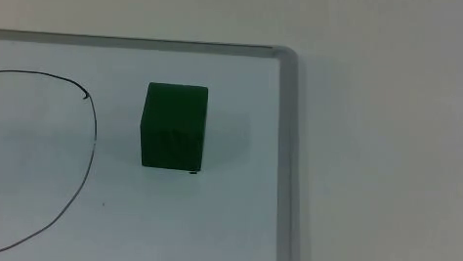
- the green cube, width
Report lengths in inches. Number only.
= 1.9
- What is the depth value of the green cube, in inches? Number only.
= 18.1
